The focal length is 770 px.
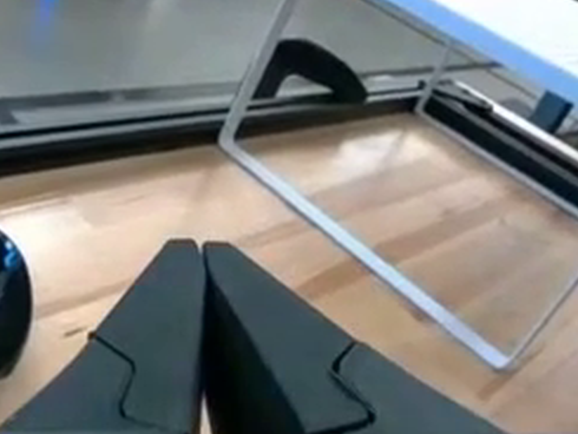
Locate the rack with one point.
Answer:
(534, 17)

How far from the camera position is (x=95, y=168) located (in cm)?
43.5

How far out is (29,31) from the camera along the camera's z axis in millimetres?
2705

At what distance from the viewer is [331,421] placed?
0.210 ft

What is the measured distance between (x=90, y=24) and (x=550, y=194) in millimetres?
2603

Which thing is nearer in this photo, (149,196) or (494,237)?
(149,196)

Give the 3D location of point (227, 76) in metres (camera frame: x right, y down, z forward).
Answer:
(-0.258, -0.578, 3.128)

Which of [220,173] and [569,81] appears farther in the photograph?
[220,173]

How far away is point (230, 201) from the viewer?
1.553ft

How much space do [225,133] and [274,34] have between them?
75 millimetres

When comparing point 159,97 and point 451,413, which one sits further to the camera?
point 159,97

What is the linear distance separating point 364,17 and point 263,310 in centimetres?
475.9

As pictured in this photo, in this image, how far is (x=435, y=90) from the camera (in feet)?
2.63

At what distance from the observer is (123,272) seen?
0.37 metres

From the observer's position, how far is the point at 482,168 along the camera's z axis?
28.64 inches

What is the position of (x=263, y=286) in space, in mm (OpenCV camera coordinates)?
(-3, 8, 92)

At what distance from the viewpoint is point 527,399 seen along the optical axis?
44.0cm

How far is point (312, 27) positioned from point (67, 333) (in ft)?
12.69
